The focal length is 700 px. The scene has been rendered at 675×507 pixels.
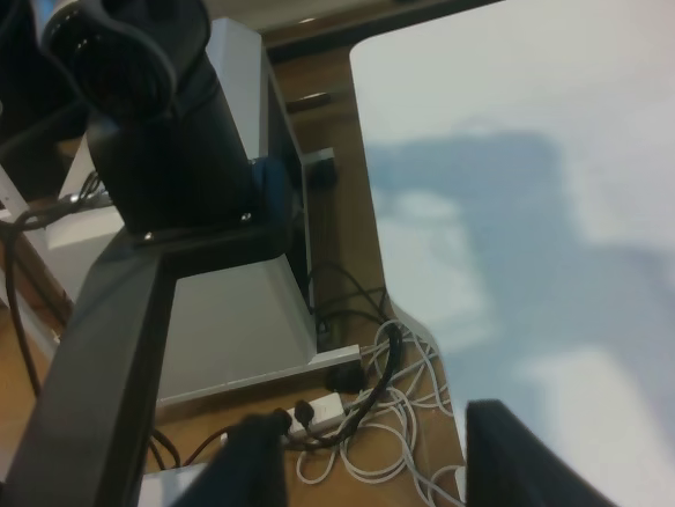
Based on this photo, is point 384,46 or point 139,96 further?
point 384,46

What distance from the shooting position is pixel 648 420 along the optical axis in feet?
1.13

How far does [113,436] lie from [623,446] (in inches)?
10.22

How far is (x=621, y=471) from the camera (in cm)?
32.8

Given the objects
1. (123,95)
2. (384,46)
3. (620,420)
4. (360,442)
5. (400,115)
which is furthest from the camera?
(384,46)

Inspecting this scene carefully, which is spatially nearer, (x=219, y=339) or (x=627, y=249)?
(x=627, y=249)

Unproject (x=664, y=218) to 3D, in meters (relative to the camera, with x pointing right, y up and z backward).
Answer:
(0.206, 0.022, -0.446)

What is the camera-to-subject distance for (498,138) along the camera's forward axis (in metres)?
0.55

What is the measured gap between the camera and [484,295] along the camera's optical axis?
43.1 centimetres

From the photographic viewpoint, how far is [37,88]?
1.41 metres

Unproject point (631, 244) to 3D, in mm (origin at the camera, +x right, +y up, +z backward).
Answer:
(181, 5, -435)

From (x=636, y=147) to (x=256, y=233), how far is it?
10.89 inches

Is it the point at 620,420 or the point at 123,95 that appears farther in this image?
the point at 123,95

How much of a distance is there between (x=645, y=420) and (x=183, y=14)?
0.35 metres

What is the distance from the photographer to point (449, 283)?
0.45 metres

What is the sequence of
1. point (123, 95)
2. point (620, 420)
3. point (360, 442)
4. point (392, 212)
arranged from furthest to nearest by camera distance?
point (392, 212), point (123, 95), point (620, 420), point (360, 442)

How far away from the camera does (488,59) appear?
0.65 meters

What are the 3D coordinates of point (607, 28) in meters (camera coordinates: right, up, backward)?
(0.244, 0.203, -0.643)

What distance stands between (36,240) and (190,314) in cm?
24.8

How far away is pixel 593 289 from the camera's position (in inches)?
16.34

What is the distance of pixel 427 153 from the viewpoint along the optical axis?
0.56 meters

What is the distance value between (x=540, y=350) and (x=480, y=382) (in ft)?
0.13

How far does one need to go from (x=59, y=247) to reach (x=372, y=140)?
619mm
